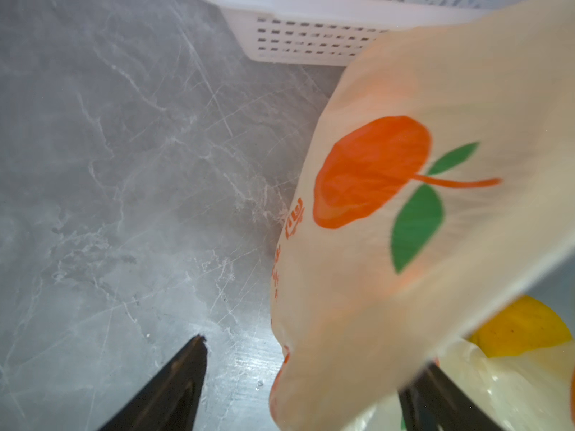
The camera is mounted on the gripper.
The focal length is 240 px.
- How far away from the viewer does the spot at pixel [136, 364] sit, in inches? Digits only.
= 8.6
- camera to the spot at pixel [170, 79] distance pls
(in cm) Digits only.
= 24.1
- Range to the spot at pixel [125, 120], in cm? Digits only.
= 23.4
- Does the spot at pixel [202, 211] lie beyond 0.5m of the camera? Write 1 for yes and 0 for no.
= 0
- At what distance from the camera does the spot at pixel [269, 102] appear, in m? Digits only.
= 0.247
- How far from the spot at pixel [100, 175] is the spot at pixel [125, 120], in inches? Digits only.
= 2.1
